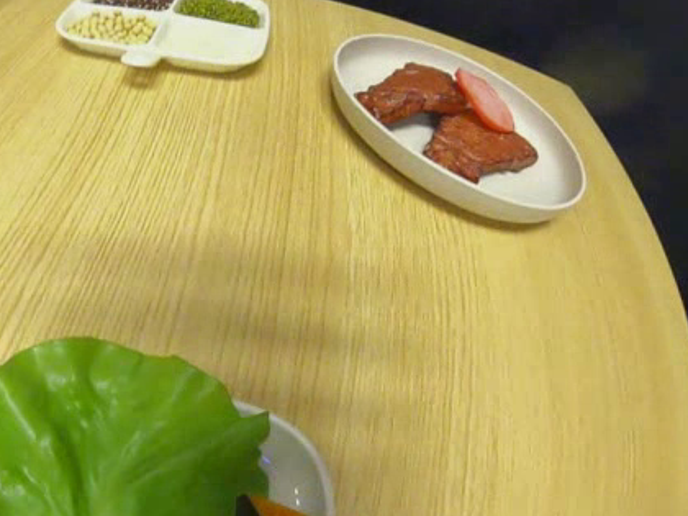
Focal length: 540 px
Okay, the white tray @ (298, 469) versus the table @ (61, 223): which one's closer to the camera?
the white tray
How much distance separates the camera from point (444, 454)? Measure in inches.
approx. 8.9 inches
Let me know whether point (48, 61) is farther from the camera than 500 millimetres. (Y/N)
N
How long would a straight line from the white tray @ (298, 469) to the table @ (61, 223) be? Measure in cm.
approx. 17.0 centimetres
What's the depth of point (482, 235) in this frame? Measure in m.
approx. 0.321 metres
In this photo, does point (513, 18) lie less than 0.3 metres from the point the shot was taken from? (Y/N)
N
